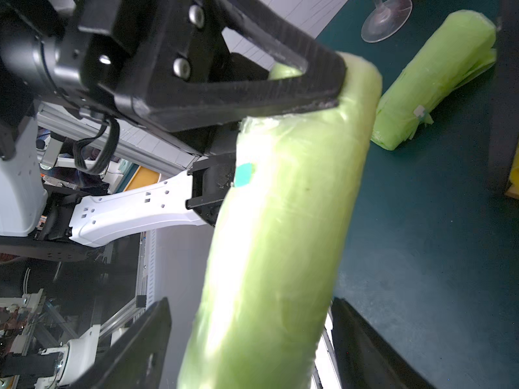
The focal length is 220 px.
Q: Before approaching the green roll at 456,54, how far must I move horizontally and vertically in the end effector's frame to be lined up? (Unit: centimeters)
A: right 20.7, up 10.4
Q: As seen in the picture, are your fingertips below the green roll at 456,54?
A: yes
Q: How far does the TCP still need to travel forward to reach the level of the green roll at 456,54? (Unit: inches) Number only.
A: 7.3
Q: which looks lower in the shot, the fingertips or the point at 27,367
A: the point at 27,367
